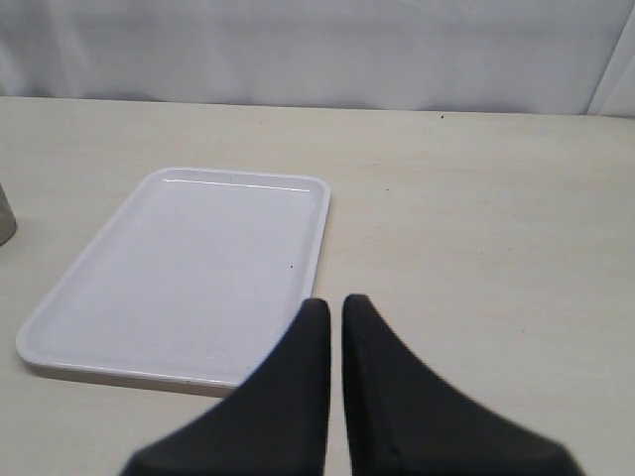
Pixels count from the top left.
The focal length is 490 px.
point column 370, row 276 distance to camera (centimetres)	40
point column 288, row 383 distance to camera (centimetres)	8
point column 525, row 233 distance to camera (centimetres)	45
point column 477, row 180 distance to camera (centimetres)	53
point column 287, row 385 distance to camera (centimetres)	8
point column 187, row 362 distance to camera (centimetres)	33
